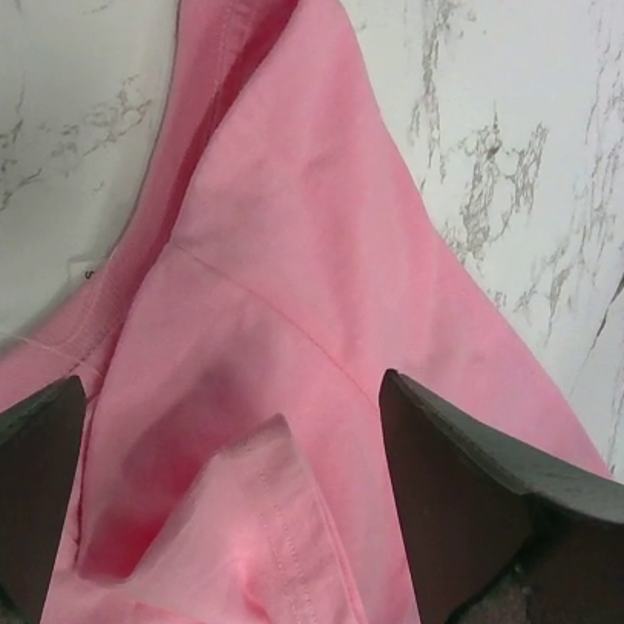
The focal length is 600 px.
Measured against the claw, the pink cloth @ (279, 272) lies right.
